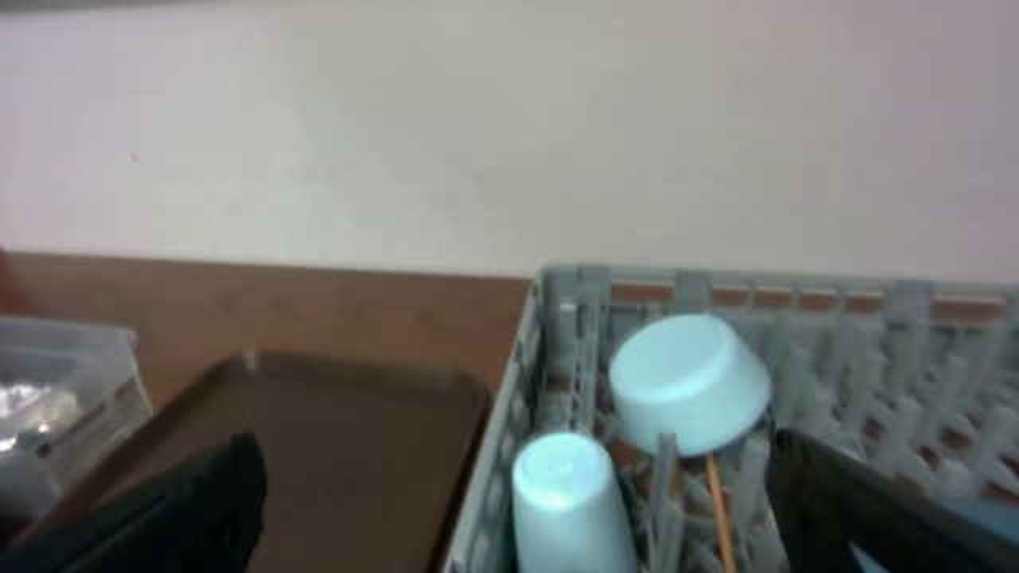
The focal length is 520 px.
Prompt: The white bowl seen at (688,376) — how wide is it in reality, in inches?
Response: 4.2 inches.

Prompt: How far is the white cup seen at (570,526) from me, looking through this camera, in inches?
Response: 10.6 inches.

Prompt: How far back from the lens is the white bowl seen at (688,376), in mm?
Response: 345 millimetres.

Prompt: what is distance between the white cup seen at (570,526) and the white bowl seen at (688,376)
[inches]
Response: 5.2 inches.

